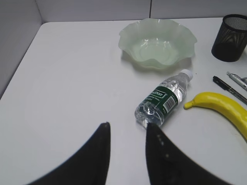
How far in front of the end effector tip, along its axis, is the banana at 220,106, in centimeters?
Approximately 25.9 centimeters.
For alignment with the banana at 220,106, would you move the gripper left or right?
The answer is right.
